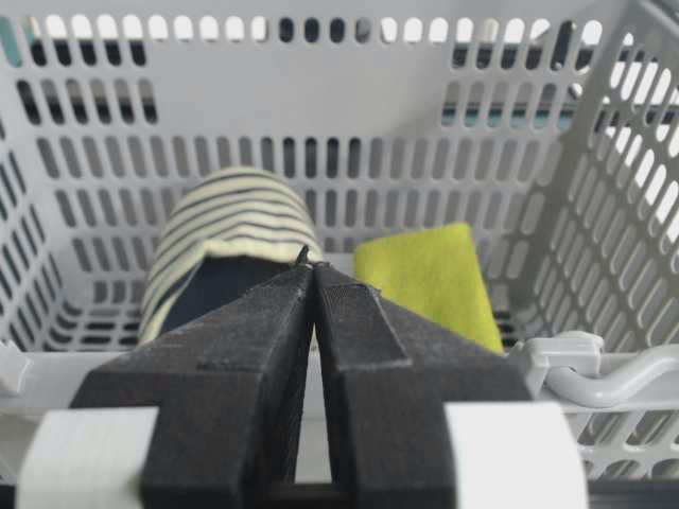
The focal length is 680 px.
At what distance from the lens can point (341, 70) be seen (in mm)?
414

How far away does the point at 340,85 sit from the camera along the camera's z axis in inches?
16.56

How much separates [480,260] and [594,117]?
152 millimetres

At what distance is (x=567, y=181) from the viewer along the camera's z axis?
478 millimetres

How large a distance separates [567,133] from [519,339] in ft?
0.53

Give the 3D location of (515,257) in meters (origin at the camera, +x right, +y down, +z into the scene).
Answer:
(0.150, 0.006, 0.539)

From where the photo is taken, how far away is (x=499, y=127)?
449 millimetres

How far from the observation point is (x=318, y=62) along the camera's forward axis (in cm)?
40.9

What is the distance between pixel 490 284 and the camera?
55.0 cm

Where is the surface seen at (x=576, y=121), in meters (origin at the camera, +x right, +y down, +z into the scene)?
(0.164, -0.085, 0.444)

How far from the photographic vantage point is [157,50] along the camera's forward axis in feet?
1.30

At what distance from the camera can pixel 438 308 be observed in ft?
1.30

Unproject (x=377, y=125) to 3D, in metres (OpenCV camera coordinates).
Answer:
(0.033, -0.082, 0.442)

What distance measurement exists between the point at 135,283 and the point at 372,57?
25.0 cm

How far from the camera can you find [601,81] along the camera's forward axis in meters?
0.41
